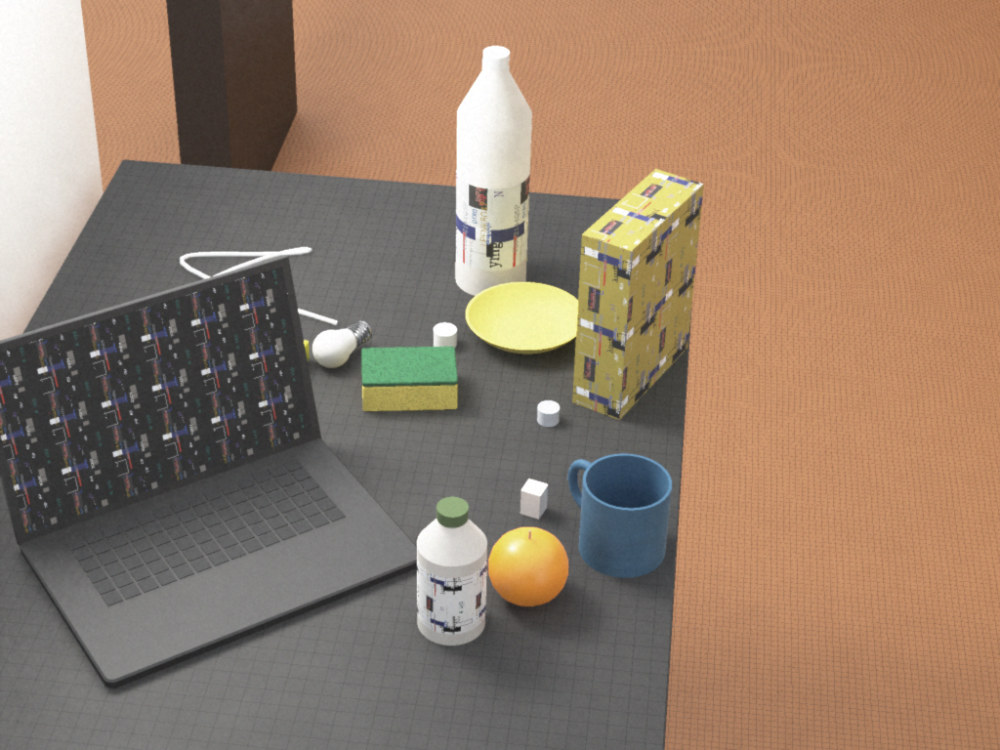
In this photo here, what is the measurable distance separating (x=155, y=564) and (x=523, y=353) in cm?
52.7

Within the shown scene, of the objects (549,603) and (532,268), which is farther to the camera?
(532,268)

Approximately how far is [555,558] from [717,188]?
2539 mm

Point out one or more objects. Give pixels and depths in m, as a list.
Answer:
- bulb (340, 344): 2.136 m

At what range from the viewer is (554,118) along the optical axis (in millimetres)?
4489

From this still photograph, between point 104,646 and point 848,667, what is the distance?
156.5 cm

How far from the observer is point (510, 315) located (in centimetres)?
225.0

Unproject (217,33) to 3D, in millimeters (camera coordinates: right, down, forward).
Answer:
(-561, -677, 3682)

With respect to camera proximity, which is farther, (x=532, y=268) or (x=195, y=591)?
(x=532, y=268)

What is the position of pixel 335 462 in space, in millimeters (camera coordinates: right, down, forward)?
(-177, 94, 2000)

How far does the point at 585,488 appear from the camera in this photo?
1.85 m

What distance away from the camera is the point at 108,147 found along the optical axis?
4.32 m

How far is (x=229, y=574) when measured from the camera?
6.076 ft

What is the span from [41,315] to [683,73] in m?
2.75

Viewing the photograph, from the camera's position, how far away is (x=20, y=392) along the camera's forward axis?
1.84 metres

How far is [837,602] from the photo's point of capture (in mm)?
3125

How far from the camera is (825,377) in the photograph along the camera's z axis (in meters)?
3.65
